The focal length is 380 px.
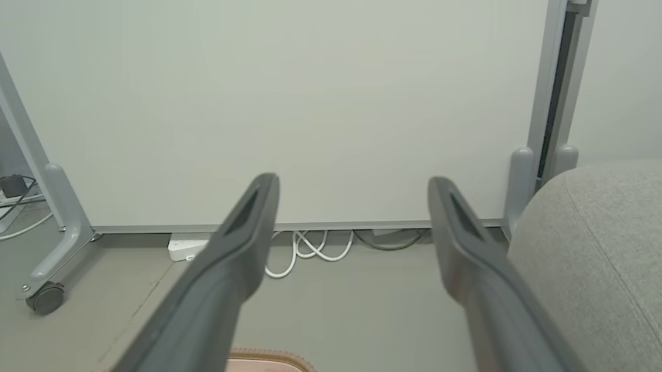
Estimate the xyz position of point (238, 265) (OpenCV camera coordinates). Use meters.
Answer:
(-0.019, 0.016, 0.080)

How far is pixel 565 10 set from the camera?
54.3cm

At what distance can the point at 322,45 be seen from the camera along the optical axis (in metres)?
0.617

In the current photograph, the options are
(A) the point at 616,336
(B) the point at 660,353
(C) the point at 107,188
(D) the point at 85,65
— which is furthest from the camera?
(C) the point at 107,188

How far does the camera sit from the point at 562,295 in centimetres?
32.9

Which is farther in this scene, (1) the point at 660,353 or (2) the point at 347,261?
(2) the point at 347,261

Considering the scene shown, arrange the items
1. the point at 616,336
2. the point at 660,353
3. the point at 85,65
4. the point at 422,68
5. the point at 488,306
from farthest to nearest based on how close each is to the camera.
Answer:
1. the point at 85,65
2. the point at 422,68
3. the point at 616,336
4. the point at 660,353
5. the point at 488,306

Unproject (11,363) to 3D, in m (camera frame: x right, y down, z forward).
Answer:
(-0.568, 0.314, 0.694)

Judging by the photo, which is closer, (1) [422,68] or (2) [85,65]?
(1) [422,68]

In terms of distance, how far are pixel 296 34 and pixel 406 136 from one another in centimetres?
26.2

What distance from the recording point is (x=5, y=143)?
1724mm

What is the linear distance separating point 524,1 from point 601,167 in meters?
0.295

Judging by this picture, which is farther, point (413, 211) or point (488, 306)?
point (413, 211)

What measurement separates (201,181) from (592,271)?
0.693 m

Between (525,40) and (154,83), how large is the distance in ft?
2.105

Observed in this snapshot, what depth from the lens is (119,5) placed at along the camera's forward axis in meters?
0.625

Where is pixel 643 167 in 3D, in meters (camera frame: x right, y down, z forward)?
(0.343, -0.020, 0.384)

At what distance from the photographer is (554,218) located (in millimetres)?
383

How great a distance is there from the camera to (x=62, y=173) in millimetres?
825

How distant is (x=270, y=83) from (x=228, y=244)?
618mm

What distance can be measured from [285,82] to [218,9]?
0.156 meters

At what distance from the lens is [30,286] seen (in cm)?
76.2

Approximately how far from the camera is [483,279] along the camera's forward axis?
7.2cm
